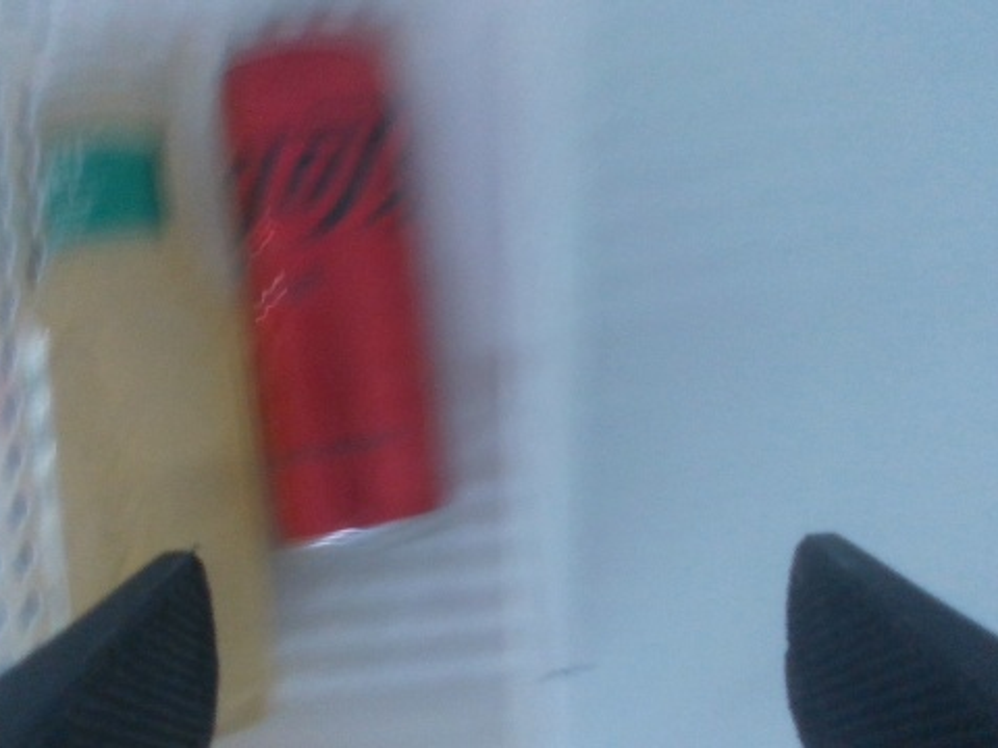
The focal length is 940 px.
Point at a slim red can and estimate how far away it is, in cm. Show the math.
Position in the image: (329, 291)
Edge pixels: (246, 294), (419, 271)
Apparent span = √((419 - 246)² + (294 - 271)²) = 175 px
True span ≈ 5.1 cm
Depth = focal length × true span / apparent span = 940 × 5.1 / 175 = 27.4 cm
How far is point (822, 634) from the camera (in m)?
0.11
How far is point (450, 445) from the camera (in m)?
0.33
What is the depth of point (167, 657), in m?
0.10
